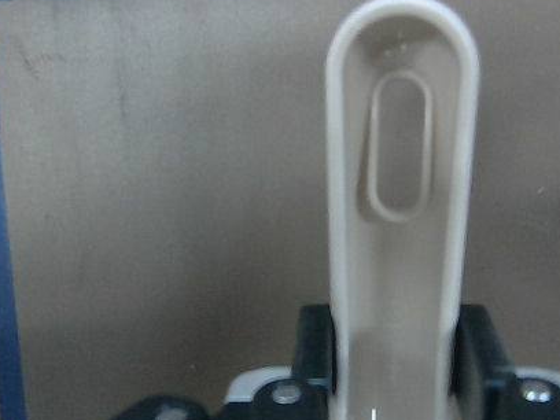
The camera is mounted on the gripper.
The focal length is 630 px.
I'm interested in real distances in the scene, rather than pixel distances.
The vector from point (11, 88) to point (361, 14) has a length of 13 cm.
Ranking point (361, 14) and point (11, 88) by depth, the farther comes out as point (11, 88).
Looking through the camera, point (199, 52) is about 21 cm away.
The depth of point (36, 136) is 22 cm.
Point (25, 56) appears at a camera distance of 22 cm.
